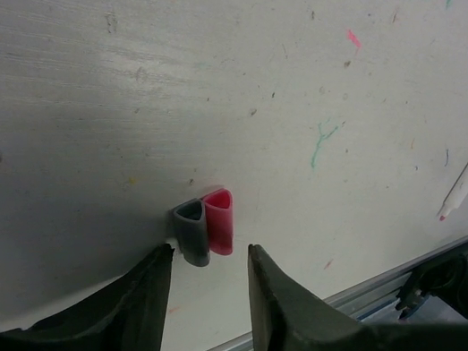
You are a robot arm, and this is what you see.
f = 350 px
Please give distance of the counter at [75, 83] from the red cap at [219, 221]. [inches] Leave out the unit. 3.0
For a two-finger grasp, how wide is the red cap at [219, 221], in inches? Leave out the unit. 0.4
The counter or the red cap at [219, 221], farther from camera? red cap
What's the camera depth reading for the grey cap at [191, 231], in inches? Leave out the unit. 5.5
